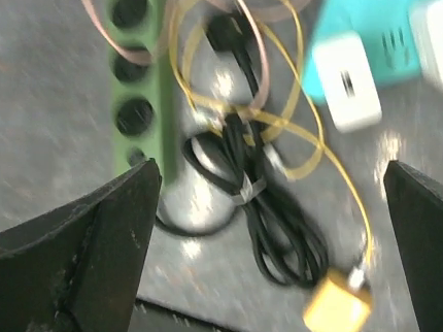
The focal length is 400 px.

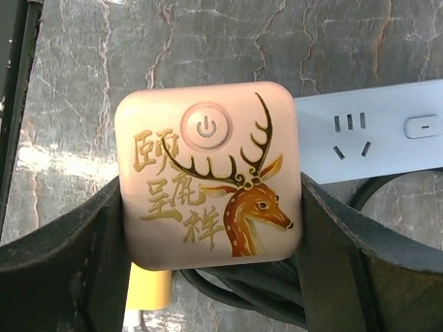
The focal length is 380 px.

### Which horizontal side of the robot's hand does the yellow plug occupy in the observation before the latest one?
right

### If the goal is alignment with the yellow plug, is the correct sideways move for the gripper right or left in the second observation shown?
left

